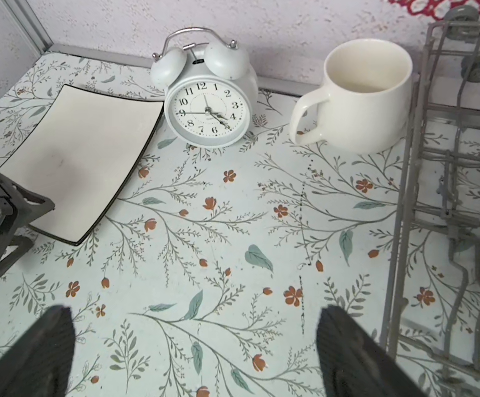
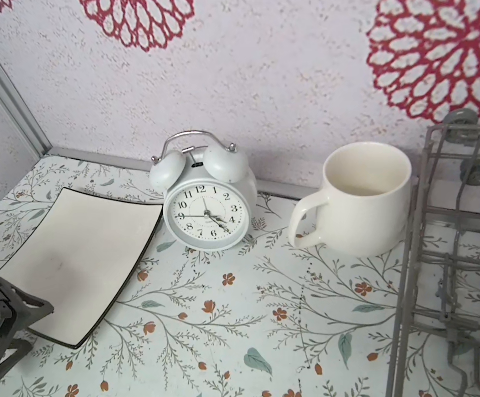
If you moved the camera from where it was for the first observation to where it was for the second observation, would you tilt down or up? up
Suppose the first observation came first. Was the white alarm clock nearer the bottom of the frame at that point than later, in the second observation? no
